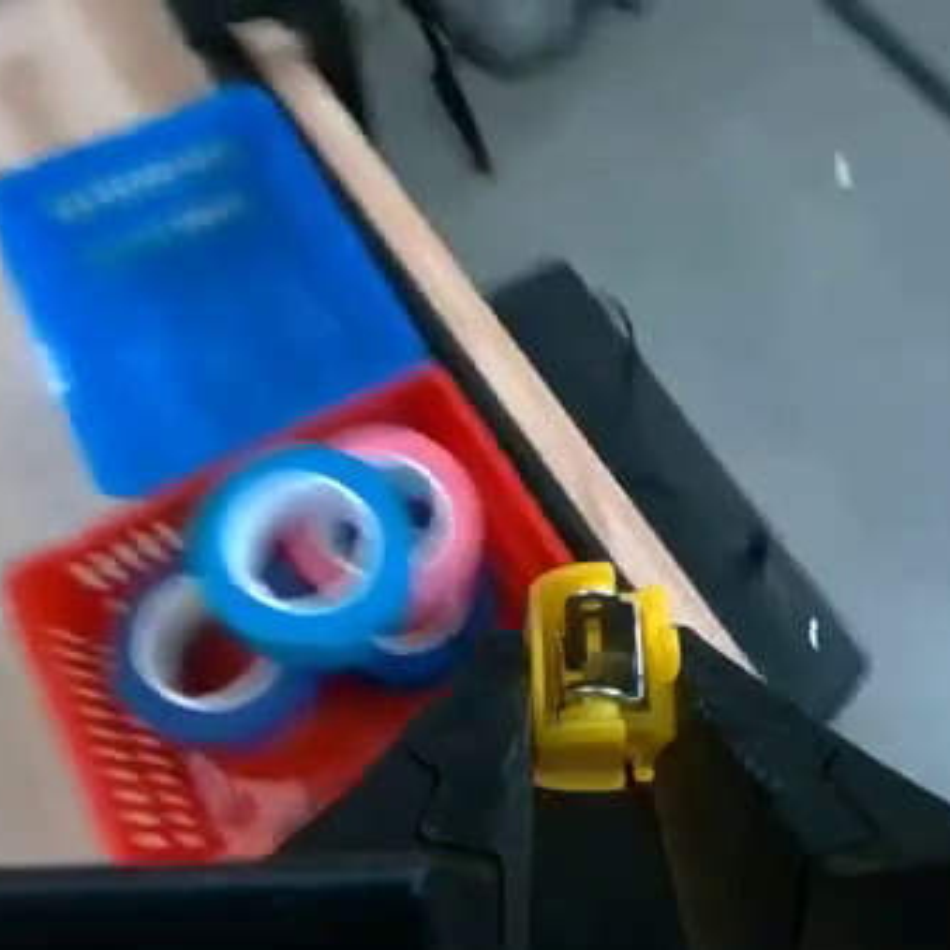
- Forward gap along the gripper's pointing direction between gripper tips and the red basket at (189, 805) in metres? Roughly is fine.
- about 0.14m
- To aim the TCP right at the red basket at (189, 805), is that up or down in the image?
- down
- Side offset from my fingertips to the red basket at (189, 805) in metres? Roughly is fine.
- left 0.11m
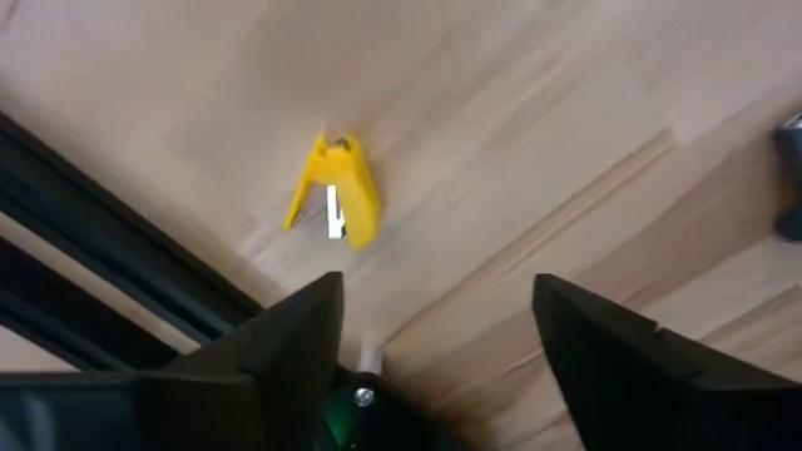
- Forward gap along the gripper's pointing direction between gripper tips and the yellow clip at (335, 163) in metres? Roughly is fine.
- about 0.04m
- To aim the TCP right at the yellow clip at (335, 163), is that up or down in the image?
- up
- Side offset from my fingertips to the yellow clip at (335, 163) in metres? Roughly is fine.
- left 0.03m
